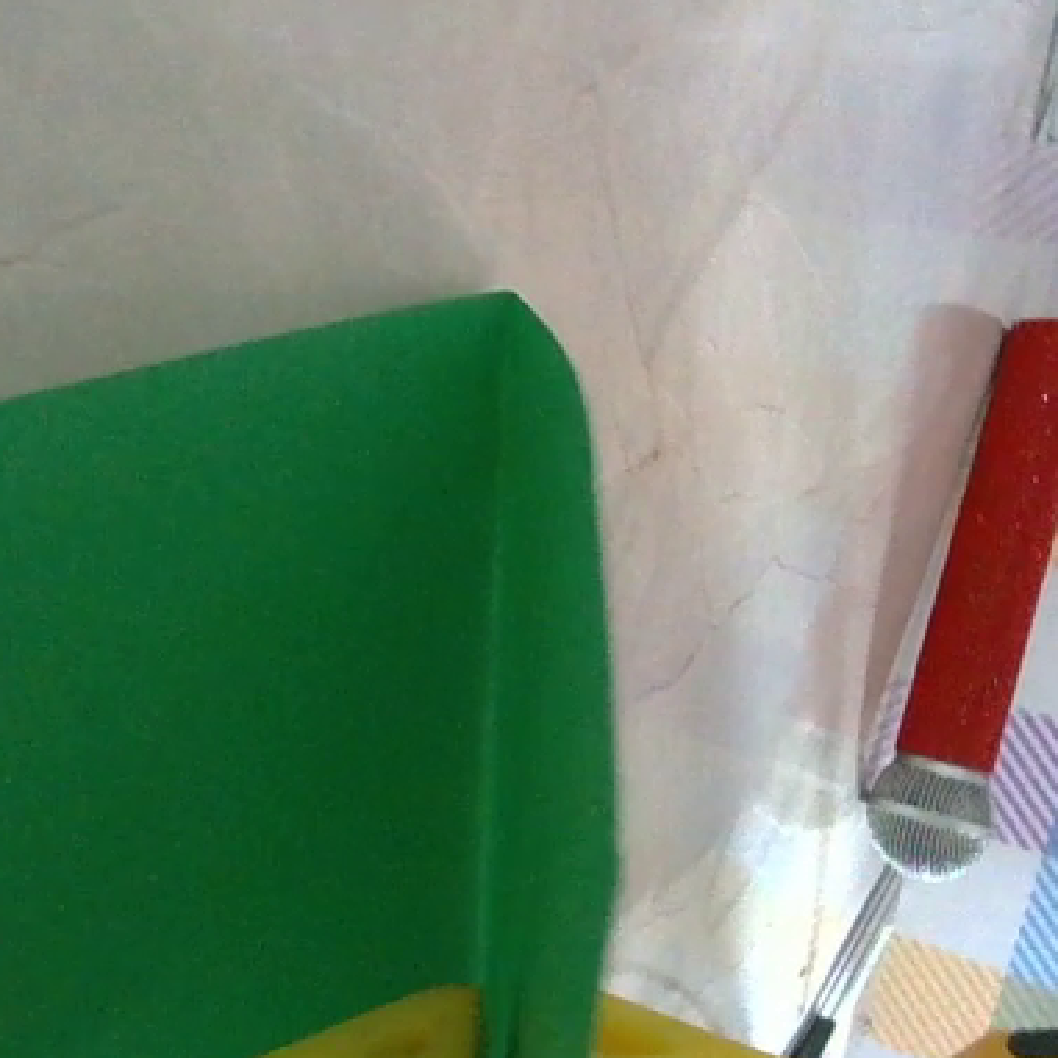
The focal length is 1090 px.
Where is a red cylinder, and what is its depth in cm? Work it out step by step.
Position in the image: (1048, 370)
Edges: (953, 528), (1047, 553)
Size in the image = √((1047 − 953)² + (553 − 528)²) = 97 px
Real size ≈ 3.7 cm
Depth = focal length × real size ÷ size in the image = 1090 × 3.7 ÷ 97 = 41.6 cm
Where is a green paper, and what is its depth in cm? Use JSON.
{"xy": [115, 731], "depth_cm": 8.6}
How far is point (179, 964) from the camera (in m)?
0.10
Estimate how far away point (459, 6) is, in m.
0.10
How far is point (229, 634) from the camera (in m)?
0.09
